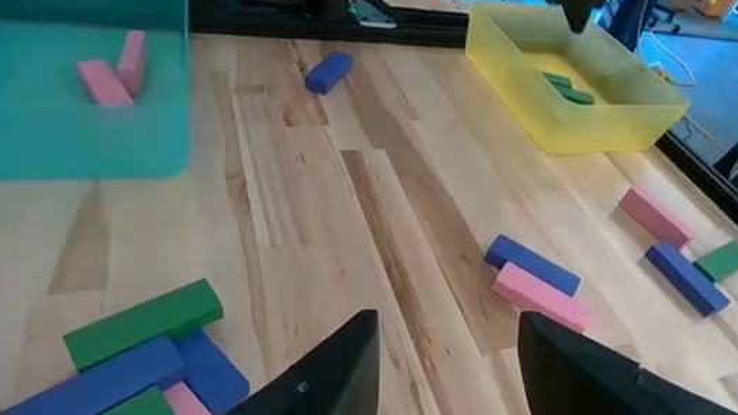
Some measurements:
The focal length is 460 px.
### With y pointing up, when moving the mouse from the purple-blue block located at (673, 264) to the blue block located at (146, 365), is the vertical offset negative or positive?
negative

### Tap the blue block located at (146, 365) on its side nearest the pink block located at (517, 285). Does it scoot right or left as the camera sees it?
left

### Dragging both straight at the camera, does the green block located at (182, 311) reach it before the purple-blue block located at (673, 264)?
yes

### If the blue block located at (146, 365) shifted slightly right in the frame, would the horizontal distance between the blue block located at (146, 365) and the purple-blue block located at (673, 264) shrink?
yes

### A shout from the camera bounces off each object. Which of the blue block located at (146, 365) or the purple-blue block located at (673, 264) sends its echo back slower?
the purple-blue block

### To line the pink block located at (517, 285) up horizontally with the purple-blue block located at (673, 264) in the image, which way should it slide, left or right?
right

